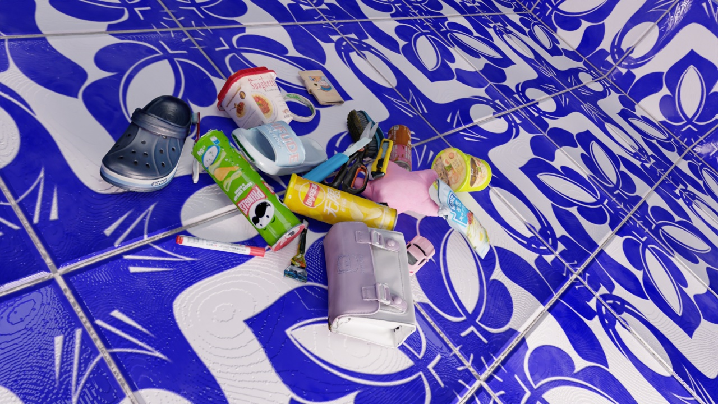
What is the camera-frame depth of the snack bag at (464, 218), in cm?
111.4
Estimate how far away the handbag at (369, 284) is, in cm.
89.6
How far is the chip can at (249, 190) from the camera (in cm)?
90.6
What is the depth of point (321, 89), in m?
1.269
